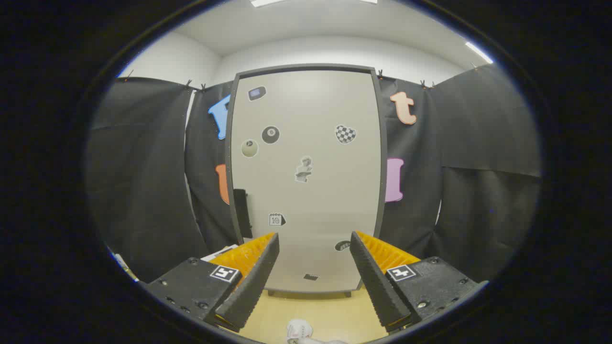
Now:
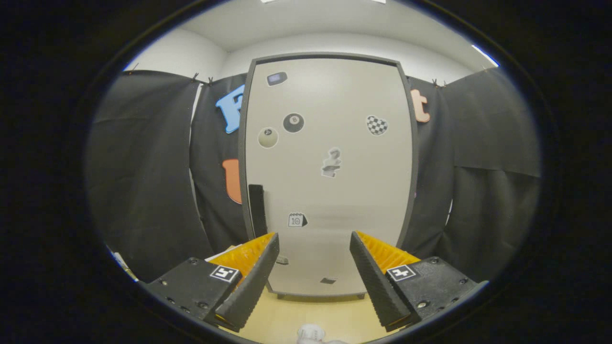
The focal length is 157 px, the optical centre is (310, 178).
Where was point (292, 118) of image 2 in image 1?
[269, 130]
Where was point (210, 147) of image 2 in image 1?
[204, 153]
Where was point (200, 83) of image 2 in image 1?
[193, 89]
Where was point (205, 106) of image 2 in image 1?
[199, 112]
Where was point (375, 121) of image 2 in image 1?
[343, 130]
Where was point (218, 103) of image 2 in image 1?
[210, 110]
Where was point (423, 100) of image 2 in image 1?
[410, 102]
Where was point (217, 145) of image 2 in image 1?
[211, 151]
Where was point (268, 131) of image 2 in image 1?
[250, 143]
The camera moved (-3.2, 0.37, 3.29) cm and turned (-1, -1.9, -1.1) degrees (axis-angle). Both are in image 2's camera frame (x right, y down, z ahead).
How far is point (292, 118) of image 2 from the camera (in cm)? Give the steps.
Match in image 1: (269, 130)
Lens distortion: too large to triangulate
Depth by eye ≈ 20.2 cm
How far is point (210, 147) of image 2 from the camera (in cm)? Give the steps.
Match in image 1: (204, 153)
Lens distortion: too large to triangulate
Depth by eye ≈ 89.2 cm
